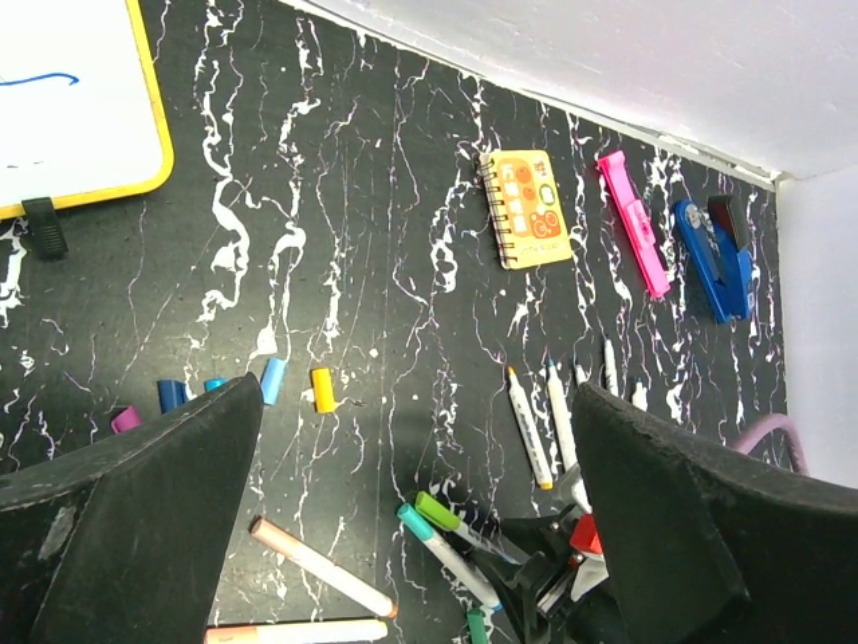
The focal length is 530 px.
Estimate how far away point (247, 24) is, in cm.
37.1
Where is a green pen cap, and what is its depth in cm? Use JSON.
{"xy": [426, 506], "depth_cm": 39.5}
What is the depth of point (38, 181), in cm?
27.0
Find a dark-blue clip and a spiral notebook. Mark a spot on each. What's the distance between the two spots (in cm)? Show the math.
Dark-blue clip: pixel (725, 274), depth ≈ 59.9 cm
Spiral notebook: pixel (528, 220), depth ≈ 47.0 cm
Gap in the image plane ≈ 25.6 cm
Depth gap = 59.9 - 47.0 = 12.9 cm
Distance = √(gap in the image plane² + depth gap²) = √(25.6² + 12.9²) = 28.7 cm
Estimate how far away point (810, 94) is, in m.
0.549
